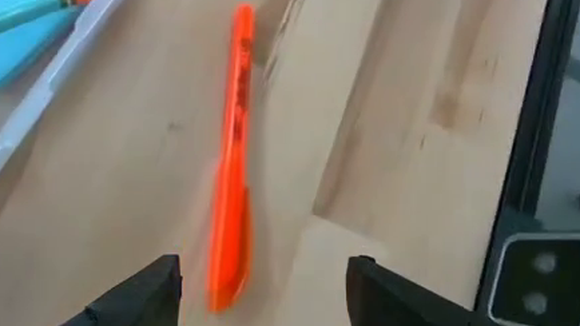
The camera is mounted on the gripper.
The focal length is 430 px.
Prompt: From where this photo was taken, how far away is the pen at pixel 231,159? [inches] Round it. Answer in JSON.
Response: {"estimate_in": 7}

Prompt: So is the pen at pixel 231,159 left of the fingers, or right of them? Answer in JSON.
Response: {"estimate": "left"}

